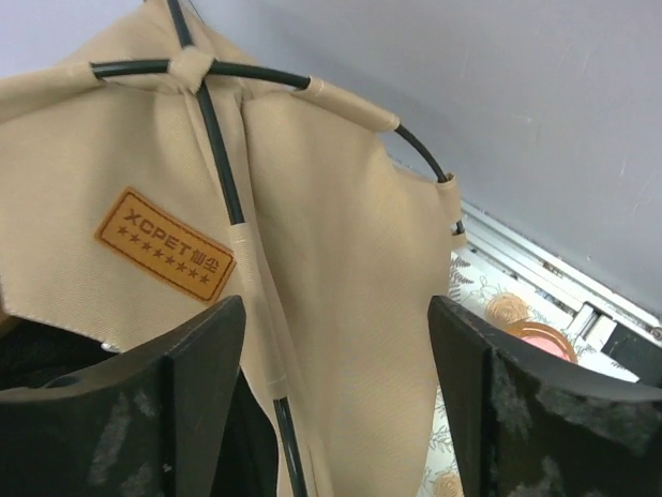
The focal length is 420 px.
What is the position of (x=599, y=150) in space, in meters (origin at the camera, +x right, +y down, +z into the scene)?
(0.192, -0.070, 0.294)

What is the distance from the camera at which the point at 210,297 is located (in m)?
0.203

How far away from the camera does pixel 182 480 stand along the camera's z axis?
0.095 metres

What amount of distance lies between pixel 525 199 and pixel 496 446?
37.2cm

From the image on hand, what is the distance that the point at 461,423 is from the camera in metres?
0.113

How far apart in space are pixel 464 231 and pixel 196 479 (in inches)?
15.21

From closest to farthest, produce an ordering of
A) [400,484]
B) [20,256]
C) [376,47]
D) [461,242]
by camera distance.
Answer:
[20,256] → [400,484] → [376,47] → [461,242]

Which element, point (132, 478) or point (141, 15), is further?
point (141, 15)

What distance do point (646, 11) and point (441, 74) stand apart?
0.155 meters

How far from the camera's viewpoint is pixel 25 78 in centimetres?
16.7

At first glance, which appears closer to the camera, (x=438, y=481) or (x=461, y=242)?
(x=438, y=481)

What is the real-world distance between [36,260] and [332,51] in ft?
1.144

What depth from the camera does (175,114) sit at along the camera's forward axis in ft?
0.654

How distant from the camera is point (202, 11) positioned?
1.846ft

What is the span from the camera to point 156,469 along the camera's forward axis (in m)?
0.082

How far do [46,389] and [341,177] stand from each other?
0.192 m

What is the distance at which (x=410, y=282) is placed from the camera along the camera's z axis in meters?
0.288

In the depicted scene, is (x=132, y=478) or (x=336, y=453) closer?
(x=132, y=478)

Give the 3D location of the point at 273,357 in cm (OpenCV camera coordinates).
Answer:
(-2.4, 4.5, 17.4)

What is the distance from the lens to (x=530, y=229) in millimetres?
444

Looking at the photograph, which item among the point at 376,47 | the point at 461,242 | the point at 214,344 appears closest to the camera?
the point at 214,344

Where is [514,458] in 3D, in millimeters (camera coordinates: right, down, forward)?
(35, 40, 78)

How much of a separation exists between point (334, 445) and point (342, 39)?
0.348 meters
